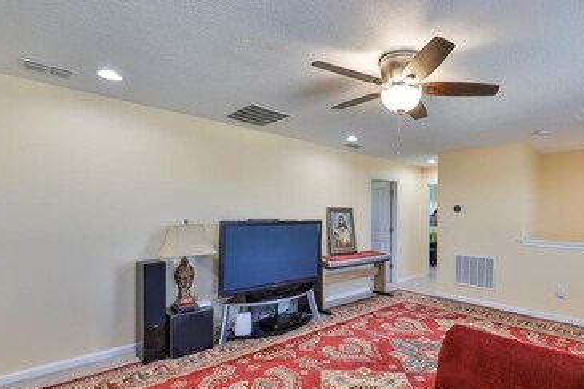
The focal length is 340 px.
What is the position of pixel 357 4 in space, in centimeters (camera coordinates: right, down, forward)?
(35, -92, 166)

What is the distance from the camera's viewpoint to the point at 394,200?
19.3 ft

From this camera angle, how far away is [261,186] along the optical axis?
4.33 meters

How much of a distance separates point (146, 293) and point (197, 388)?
103 centimetres

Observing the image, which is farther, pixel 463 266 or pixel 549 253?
pixel 463 266

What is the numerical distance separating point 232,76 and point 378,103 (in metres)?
1.23

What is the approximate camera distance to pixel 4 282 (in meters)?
3.11

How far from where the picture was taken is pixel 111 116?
354 cm

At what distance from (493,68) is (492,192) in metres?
2.73

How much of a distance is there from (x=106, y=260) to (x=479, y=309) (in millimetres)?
4261

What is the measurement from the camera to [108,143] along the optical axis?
138 inches

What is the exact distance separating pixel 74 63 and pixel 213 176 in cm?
156

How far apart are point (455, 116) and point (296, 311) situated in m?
2.95

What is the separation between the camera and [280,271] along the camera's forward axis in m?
3.96

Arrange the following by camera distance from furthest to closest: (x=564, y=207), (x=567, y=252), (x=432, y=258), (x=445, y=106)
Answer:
(x=432, y=258) → (x=564, y=207) → (x=567, y=252) → (x=445, y=106)

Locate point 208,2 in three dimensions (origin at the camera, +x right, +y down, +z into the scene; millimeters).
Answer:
(-358, -930, 1845)

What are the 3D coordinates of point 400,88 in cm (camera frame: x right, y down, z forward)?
(67, -62, 194)

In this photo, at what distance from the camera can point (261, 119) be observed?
3800 millimetres

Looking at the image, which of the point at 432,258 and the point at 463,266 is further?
the point at 432,258

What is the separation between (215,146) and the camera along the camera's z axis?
13.3ft

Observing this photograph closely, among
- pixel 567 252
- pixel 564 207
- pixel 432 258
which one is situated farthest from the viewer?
pixel 432 258

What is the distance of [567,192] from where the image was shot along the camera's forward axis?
4.30 m

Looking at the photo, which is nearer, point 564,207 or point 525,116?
point 525,116
